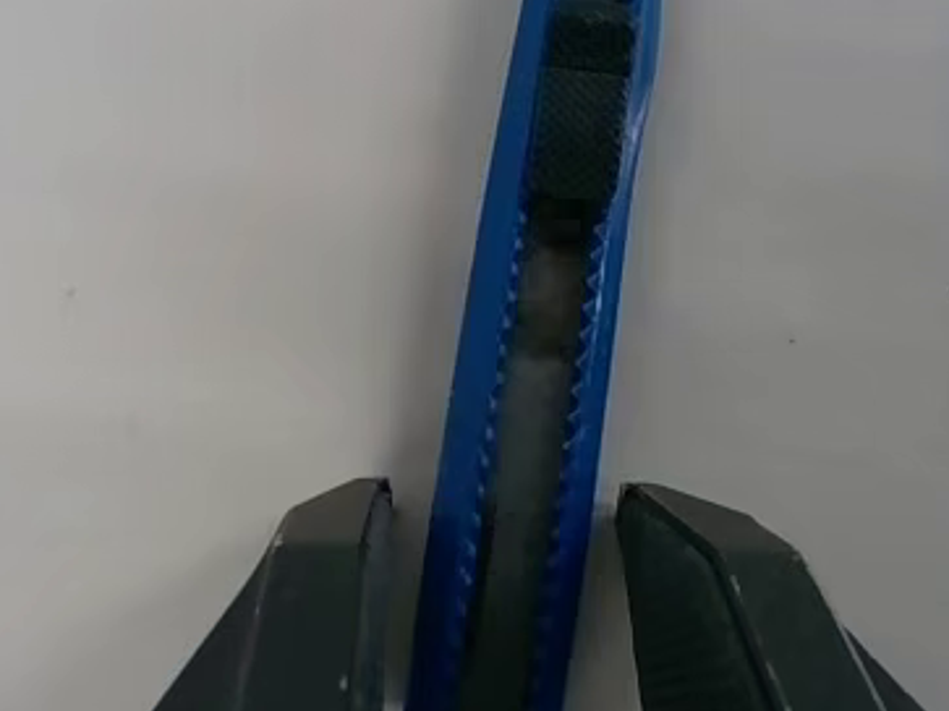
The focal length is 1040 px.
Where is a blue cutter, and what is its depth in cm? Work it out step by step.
Pixel: (534, 346)
Edges: (451, 410), (598, 431)
Apparent size = √((598 − 451)² + (431 − 410)²) = 148 px
Actual size ≈ 1.4 cm
Distance = focal length × actual size / apparent size = 1040 × 1.4 / 148 = 9.8 cm
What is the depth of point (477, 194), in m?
0.118
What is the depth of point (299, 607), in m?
0.073
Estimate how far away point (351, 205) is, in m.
0.118
